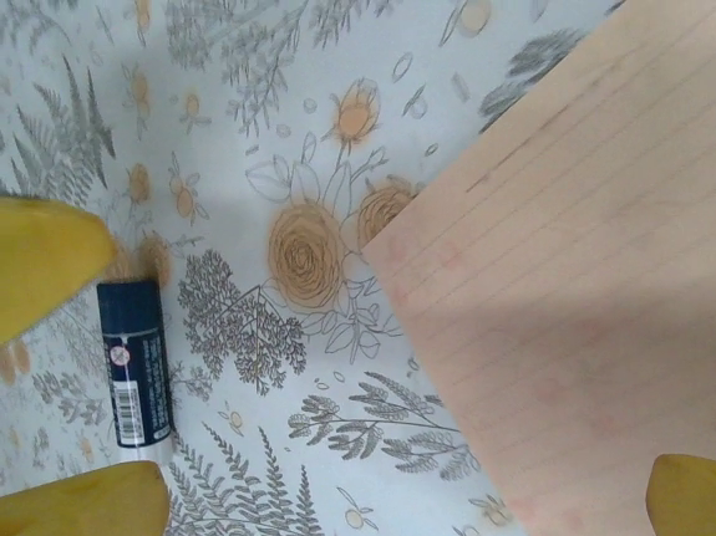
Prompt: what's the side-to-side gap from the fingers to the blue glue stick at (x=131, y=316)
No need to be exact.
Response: Left 129mm

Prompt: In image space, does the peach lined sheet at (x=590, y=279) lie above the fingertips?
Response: Yes

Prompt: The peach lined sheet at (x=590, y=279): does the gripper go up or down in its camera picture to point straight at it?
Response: Up

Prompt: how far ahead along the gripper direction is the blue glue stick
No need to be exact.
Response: 136mm

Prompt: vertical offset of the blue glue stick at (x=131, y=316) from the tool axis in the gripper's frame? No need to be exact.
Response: Down 33mm

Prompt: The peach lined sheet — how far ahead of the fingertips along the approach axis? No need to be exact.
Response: 47mm

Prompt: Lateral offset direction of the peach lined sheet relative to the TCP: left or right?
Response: Right

